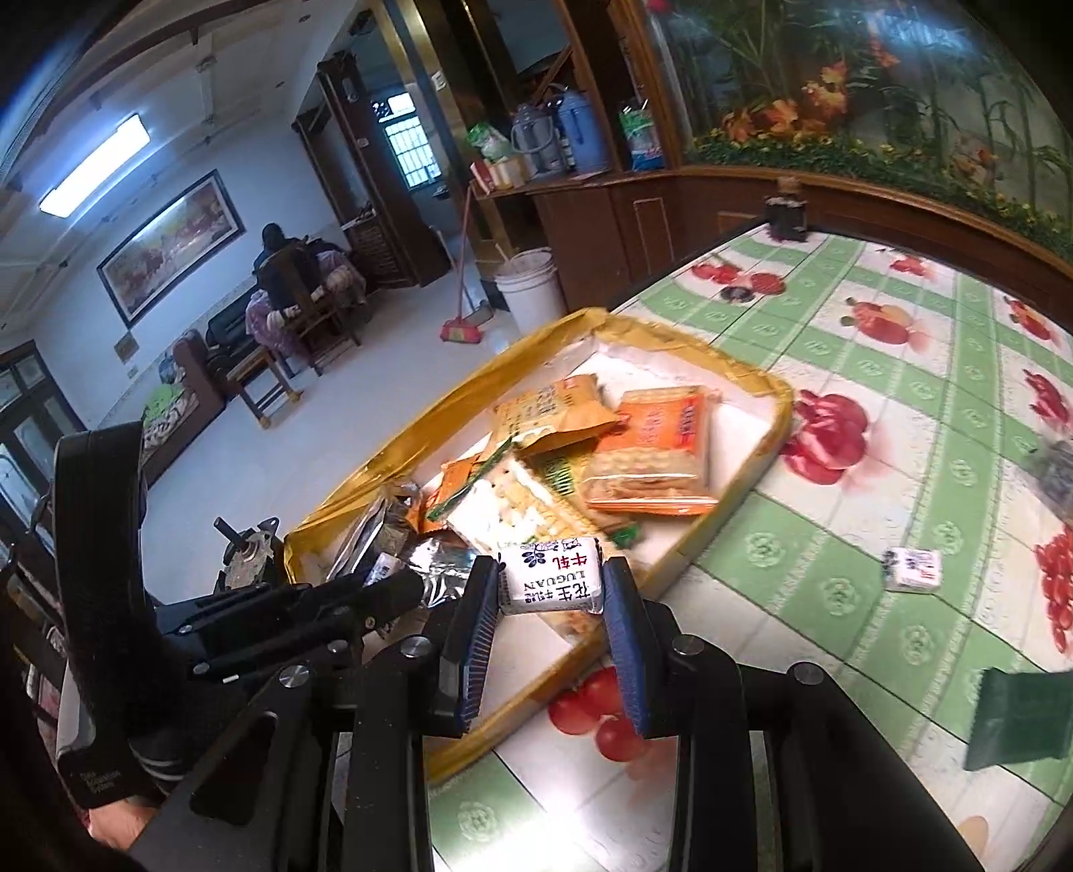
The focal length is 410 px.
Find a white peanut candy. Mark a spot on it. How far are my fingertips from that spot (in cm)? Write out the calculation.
Where the fingertips would meet: pixel (550, 576), depth ≈ 12.9 cm
White peanut candy: pixel (550, 576), depth ≈ 11.8 cm
Ahead = object depth − fingertip depth = 11.8 − 12.9 = -1.1 cm
Right of the fingertips ≈ 0.0 cm
Down from the fingertips ≈ -0.3 cm
Total distance = √(ahead² + right² + down²) = √((-1.1)² + 0.0² + (-0.3)²) = 1.1 cm
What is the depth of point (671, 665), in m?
0.071
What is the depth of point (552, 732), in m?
0.159
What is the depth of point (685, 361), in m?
0.273
